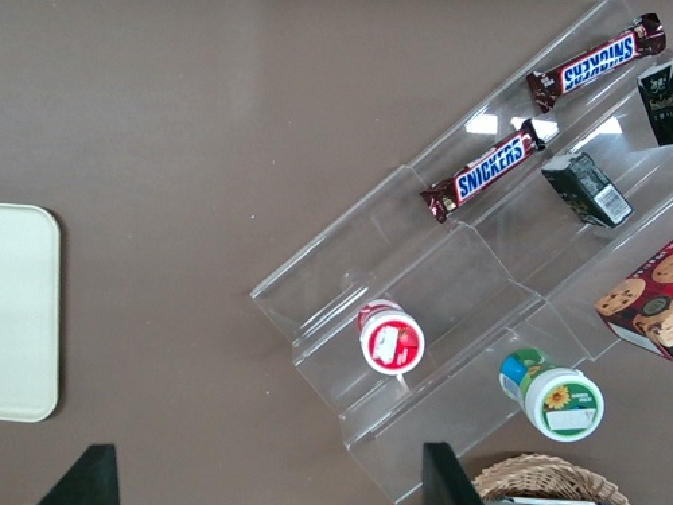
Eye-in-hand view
What's the range from the camera to the point at 380,458? (Unit: cm) Answer in JSON.
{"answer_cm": 52.2}
Looking at this photo, is the point at 321,383 or the point at 506,387 farther from where the picture was taken? Answer in JSON.
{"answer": "point at 321,383"}
Q: distance between the point at 307,34 and the point at 506,387? (Unit: cm) Answer in JSON.
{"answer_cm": 41.0}
How far does the camera sit from the point at 631,204? (Unit: cm) Answer in JSON.
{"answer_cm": 59.4}
I want to know how far the point at 307,34 is from the camera. (Unit: cm) Answer in JSON.
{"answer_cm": 58.3}
